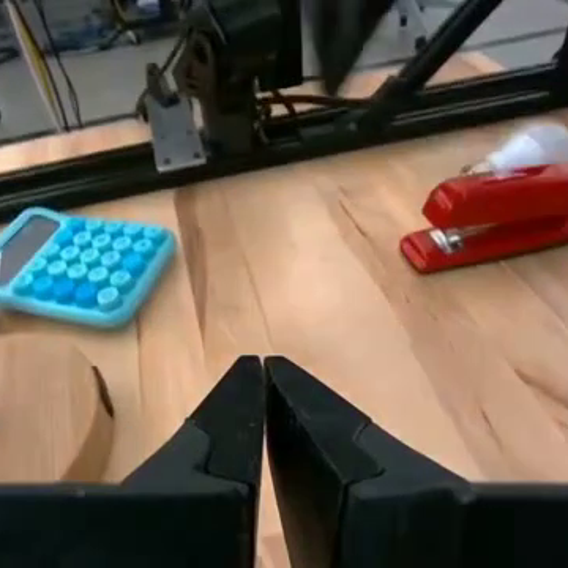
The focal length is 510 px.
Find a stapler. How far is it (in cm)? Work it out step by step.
Location: (529, 210)
Endpoints: (517, 170), (534, 249)
Apparent size = sqrt((534 - 517)^2 + (249 - 170)^2) = 81 px
Actual size ≈ 6.1 cm
Depth = focal length * actual size / apparent size = 510 * 6.1 / 81 = 38.4 cm
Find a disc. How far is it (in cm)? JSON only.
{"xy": [44, 442], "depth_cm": 28.8}
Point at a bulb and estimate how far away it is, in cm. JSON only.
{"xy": [543, 144], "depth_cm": 43.9}
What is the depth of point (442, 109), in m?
0.526
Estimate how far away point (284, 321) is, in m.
0.367
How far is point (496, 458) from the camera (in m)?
0.275
